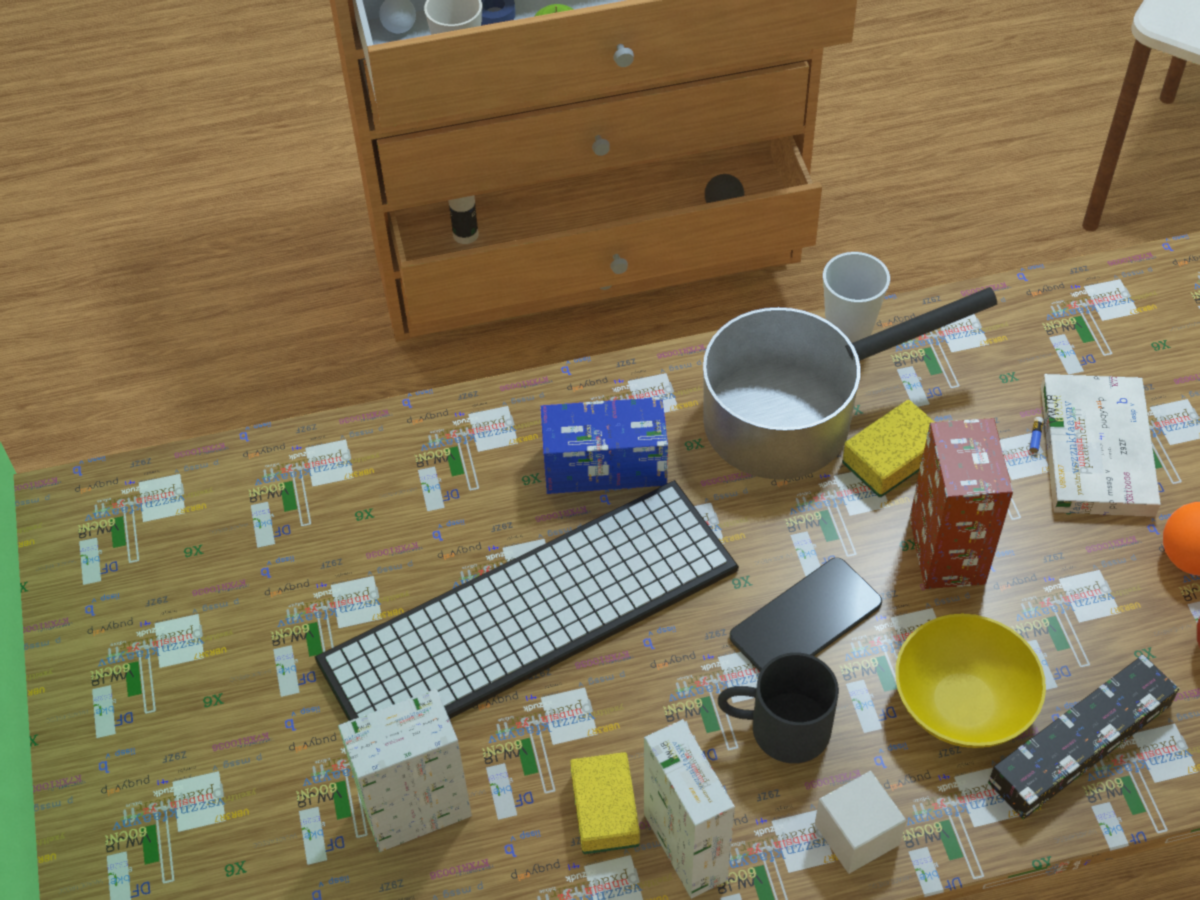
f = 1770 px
[request] From this vantage point, how far off is the box located at (604,445) (meters)? Roughly is fine.
[reply] 1.9 meters
[request] Give me the depth of the battery located at (1036,435). Answer in meters. Roughly is fine.
[reply] 2.0 meters
[request] distance the spot at pixel (48,398) and the phone located at (807,614)
Answer in meters. Roughly is fine.
[reply] 1.6 meters
[request] I wonder if the spot at pixel (715,820) is further away from the camera than the phone located at (807,614). (yes/no)
[reply] No
[request] Give me the depth of the spot at pixel (1072,711). Answer in meters. Roughly is fine.
[reply] 1.7 meters
[request] please estimate depth for the spot at pixel (48,398)
Answer in meters. Roughly is fine.
[reply] 3.0 meters
[request] Depth reading at the spot at pixel (570,661) (meters)? Roughly is fine.
[reply] 1.8 meters
[request] The spot at pixel (897,286): how much farther than the spot at pixel (607,804) (meters)? Roughly is fine.
[reply] 1.4 meters
